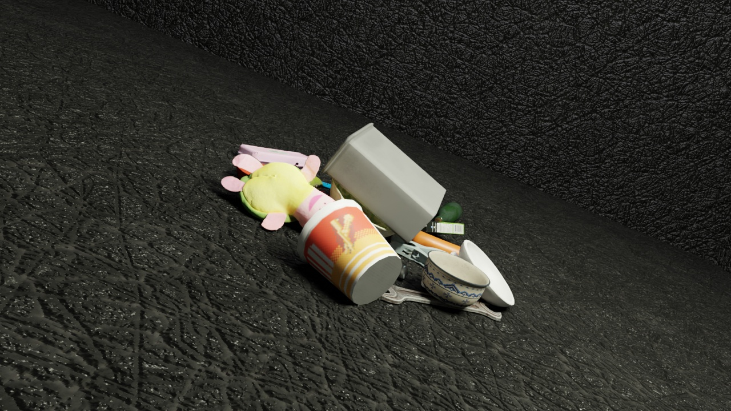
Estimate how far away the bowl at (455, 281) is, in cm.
89.8
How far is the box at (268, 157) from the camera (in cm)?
130.3
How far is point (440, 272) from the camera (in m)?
0.975
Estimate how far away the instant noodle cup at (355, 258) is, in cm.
79.9
